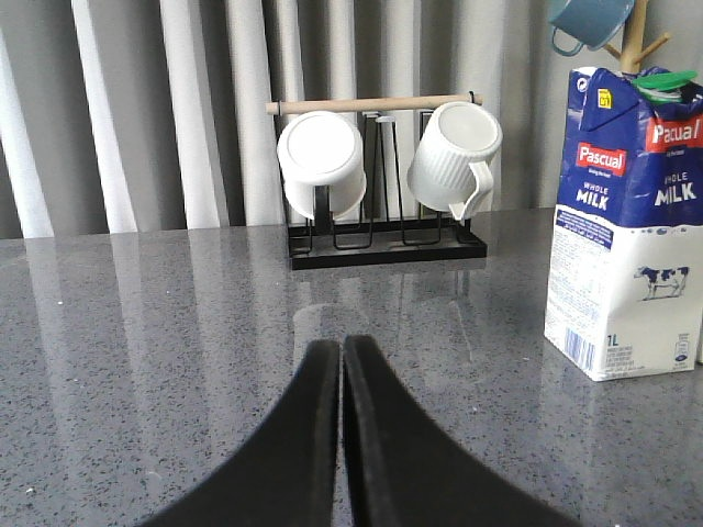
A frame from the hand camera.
Tell me the distance from the viewpoint to the spot at pixel (269, 93). In cm, please.
Answer: I'd say 72.6 centimetres.
In this picture, how far from the camera is the spot at pixel (383, 250)? In cm, please.
Answer: I'd estimate 63.6 centimetres.
depth of the spot at pixel (685, 292)
In cm, please.
Answer: It's roughly 34.9 centimetres from the lens.
